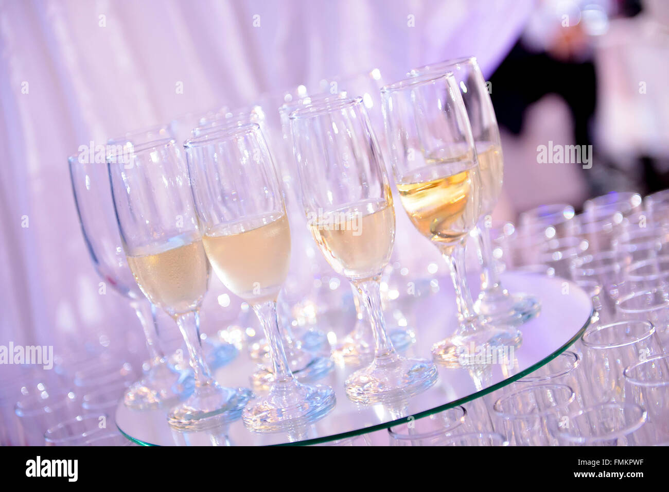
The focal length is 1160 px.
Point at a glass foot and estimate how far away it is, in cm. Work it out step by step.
Location: (390, 380)
Opposite edges: (346, 389), (436, 370)
Apparent size = sqrt((436 - 346)^2 + (389 - 370)^2) = 92 px
Physical size: about 6.0 cm
Distance = focal length * physical size / apparent size = 1160 * 6.0 / 92 = 75.7 cm
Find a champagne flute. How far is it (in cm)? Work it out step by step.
Location: (251, 257)
Opposite edges: (221, 131), (294, 425)
Apparent size = sqrt((294 - 221)^2 + (425 - 131)^2) = 303 px
Physical size: about 19.6 cm
Distance = focal length * physical size / apparent size = 1160 * 19.6 / 303 = 75.0 cm
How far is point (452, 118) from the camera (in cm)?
78.3
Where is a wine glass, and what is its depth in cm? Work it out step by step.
Location: (354, 229)
Opposite edges: (322, 100), (394, 400)
Apparent size = sqrt((394 - 322)^2 + (400 - 100)^2) = 309 px
Physical size: about 19.7 cm
Distance = focal length * physical size / apparent size = 1160 * 19.7 / 309 = 74.0 cm
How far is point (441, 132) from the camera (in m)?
0.786
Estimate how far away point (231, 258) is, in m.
0.746
